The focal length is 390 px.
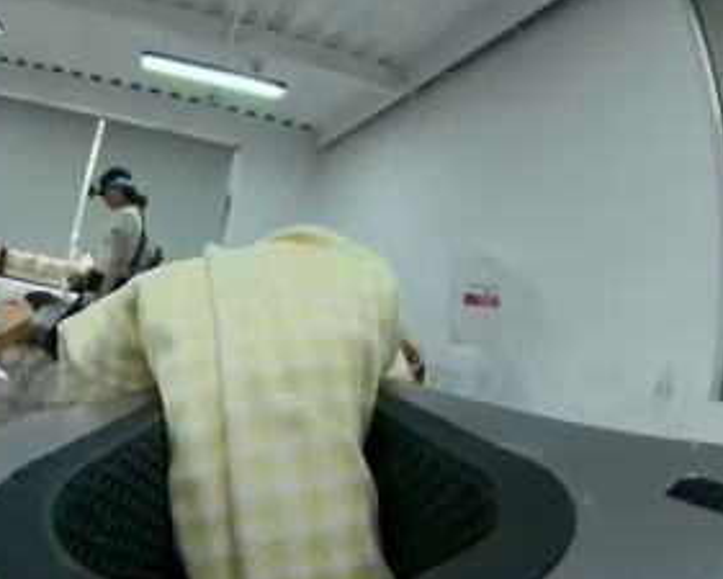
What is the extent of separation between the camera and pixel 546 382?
1.880m

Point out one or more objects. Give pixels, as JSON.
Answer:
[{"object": "garment", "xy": [268, 567]}]

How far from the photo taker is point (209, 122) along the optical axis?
139.87 inches

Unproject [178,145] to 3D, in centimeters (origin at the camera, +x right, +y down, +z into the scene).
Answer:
(-181.7, -142.3, 341.7)

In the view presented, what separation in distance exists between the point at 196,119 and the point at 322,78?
1.444 meters

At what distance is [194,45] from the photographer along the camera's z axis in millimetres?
2550

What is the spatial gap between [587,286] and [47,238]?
4.278m

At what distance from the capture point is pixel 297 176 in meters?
4.112

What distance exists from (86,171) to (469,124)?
353.0 cm

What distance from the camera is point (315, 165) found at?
166.12 inches

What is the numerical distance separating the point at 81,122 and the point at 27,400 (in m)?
2.791

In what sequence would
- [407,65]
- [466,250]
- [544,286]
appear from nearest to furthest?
[544,286], [466,250], [407,65]

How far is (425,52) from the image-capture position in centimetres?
256.7

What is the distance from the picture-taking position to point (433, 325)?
2.635m

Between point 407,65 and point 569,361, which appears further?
point 407,65

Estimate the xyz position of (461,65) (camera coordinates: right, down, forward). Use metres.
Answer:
(0.781, -1.535, 2.501)

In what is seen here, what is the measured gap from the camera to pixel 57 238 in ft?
10.058
